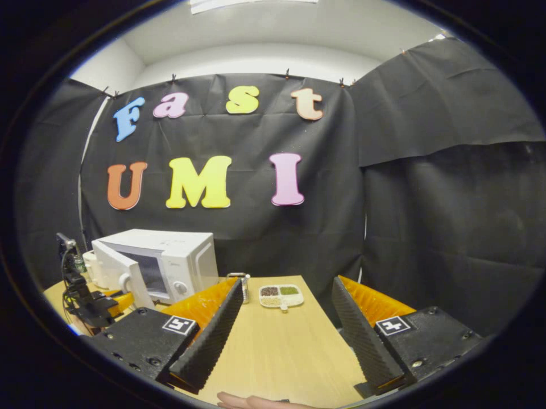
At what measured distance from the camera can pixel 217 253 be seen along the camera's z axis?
0.858 m

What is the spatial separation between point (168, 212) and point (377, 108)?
1.259m

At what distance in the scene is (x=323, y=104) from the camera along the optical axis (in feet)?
3.031

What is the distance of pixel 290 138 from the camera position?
0.906 m

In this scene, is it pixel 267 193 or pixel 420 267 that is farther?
pixel 267 193

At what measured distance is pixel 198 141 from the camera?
86.8 cm

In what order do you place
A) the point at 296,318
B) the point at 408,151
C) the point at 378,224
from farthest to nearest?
the point at 378,224, the point at 408,151, the point at 296,318

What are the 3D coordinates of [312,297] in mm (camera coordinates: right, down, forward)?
(141, 390, 581)

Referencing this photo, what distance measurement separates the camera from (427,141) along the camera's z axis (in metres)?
0.467

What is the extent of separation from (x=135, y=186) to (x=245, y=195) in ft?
2.149

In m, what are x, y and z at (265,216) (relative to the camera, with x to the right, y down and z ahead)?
(-0.037, 0.063, 0.874)

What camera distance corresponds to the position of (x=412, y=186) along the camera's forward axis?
0.576m

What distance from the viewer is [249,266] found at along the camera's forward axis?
866mm

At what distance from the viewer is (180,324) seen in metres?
0.065

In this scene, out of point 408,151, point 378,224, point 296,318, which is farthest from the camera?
point 378,224

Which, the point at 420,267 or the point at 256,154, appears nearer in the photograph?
the point at 420,267

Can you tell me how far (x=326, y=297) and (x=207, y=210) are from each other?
32.56 inches

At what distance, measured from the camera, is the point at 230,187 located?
0.877 m

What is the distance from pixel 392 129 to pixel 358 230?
1.999 feet

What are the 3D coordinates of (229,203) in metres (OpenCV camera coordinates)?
(-0.212, -0.005, 0.874)

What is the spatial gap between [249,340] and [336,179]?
2.874 ft

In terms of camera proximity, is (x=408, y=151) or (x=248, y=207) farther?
(x=248, y=207)

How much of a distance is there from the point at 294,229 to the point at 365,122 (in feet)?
2.539
